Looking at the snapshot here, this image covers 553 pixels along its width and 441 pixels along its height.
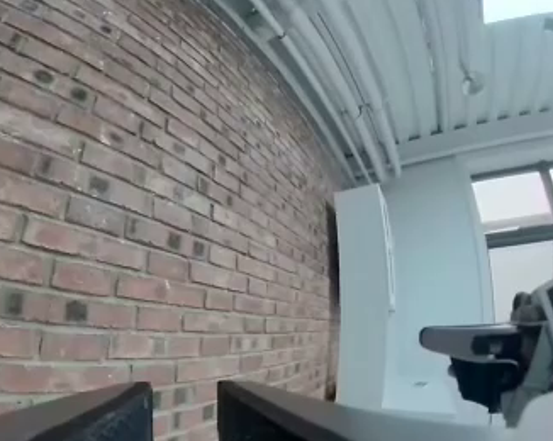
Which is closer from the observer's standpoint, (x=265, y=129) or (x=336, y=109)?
(x=265, y=129)

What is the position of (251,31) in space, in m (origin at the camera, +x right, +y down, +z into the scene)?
(-0.065, -1.065, 1.318)

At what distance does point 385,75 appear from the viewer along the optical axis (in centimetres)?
193.0

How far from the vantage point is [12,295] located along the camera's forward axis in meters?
0.220

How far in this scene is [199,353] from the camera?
533 mm

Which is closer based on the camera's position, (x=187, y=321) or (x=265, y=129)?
(x=187, y=321)

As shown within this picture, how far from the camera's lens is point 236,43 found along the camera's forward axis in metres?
1.088

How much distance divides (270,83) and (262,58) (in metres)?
0.167

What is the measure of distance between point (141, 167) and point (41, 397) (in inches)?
19.10

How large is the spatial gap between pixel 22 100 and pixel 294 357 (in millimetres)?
1152

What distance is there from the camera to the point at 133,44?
0.534 meters

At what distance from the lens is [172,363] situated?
45.8cm

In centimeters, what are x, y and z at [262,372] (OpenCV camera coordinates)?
(-2.0, 48.8, 75.7)

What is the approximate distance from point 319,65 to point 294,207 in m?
0.996

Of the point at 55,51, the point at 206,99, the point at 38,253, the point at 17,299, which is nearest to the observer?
the point at 17,299

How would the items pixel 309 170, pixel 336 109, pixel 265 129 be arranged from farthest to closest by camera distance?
pixel 336 109
pixel 309 170
pixel 265 129

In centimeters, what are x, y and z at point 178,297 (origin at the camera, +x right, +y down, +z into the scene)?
(-20.7, 17.1, 51.3)

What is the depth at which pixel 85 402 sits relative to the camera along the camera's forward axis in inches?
2.18

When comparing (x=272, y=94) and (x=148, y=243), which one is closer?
(x=148, y=243)

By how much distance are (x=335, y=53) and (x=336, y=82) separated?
24.4 cm

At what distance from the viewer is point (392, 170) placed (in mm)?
2537

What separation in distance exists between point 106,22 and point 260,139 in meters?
0.672

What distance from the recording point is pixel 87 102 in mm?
396
